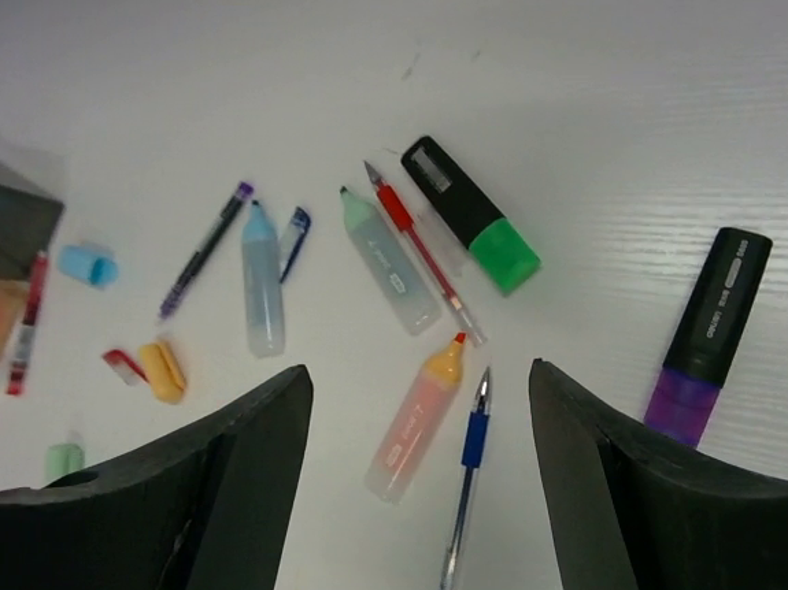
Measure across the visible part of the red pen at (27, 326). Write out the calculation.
True size ≈ 11.8 cm
Edges: (13, 395), (44, 252)
Apparent size = √((44 − 13)² + (395 − 252)²) = 146 px
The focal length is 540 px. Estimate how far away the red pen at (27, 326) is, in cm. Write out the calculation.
Distance = focal length × true size / apparent size = 540 × 11.8 / 146 = 43.6 cm
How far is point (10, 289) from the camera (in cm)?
43.5
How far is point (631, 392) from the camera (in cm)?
26.5
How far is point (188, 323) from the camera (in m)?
0.377
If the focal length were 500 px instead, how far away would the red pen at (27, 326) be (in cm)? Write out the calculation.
Distance = focal length × true size / apparent size = 500 × 11.8 / 146 = 40.4 cm
